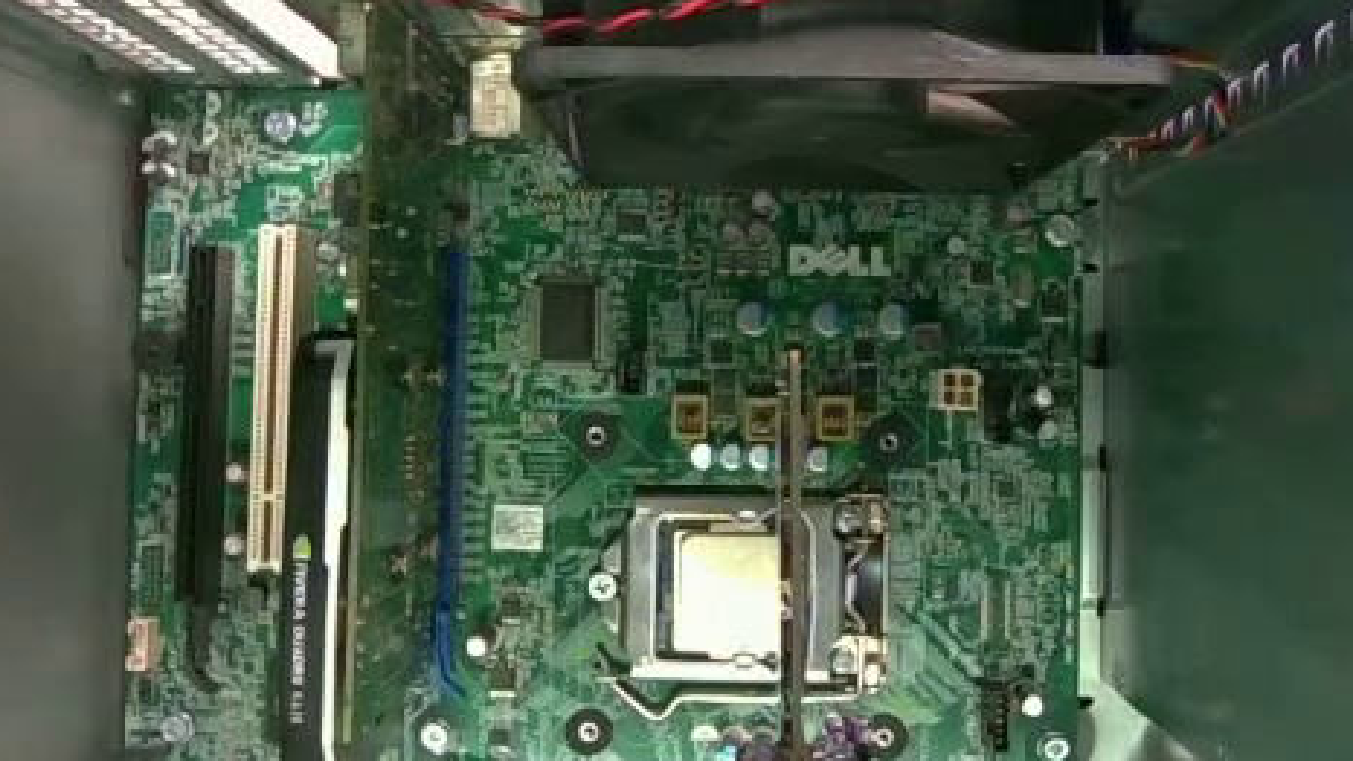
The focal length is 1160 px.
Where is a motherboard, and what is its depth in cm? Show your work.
Location: (480, 410)
Endpoints: (136, 505), (1079, 516)
Apparent size = sqrt((1079 - 136)^2 + (516 - 505)^2) = 943 px
True size: about 24.4 cm
Distance = focal length * true size / apparent size = 1160 * 24.4 / 943 = 30.0 cm
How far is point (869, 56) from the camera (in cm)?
15.6
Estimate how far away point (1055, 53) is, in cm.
15.9
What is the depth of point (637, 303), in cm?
29.9
